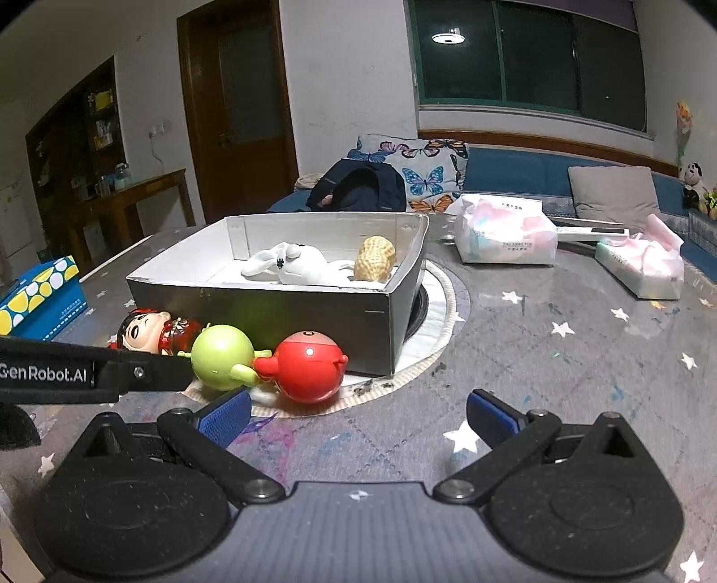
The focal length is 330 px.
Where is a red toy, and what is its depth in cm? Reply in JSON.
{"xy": [307, 365], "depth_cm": 20.2}
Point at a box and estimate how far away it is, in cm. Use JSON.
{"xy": [362, 331], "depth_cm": 22.6}
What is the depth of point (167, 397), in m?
0.236
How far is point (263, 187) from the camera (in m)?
2.392
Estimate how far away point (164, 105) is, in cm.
192.4
